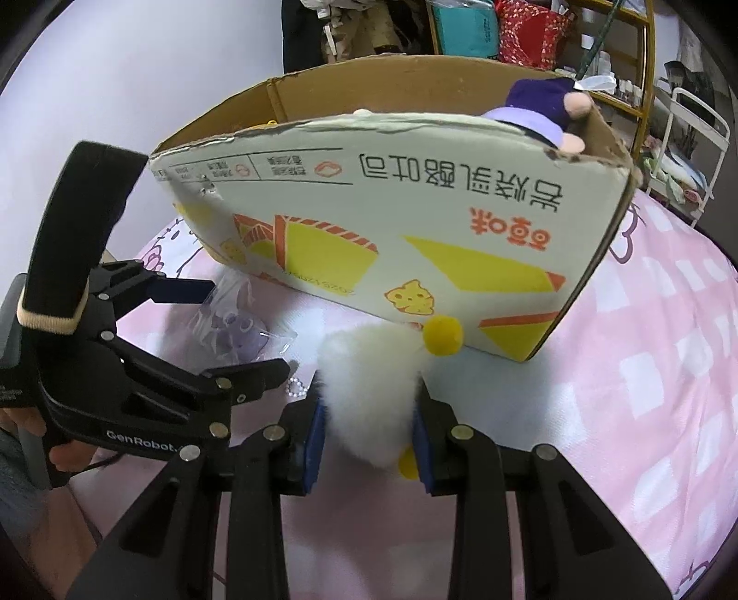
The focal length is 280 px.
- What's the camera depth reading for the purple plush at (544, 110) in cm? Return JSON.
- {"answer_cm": 8.1}
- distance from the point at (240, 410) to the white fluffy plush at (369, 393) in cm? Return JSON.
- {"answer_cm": 10.0}
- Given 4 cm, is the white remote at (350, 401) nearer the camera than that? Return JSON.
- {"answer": null}
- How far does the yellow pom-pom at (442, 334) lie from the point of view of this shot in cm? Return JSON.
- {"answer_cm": 10.1}
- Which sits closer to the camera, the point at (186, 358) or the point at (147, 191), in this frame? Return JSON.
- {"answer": "point at (186, 358)"}
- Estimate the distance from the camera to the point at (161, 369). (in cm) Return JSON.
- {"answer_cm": 9.5}
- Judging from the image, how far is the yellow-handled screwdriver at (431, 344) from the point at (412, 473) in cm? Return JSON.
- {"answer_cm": null}
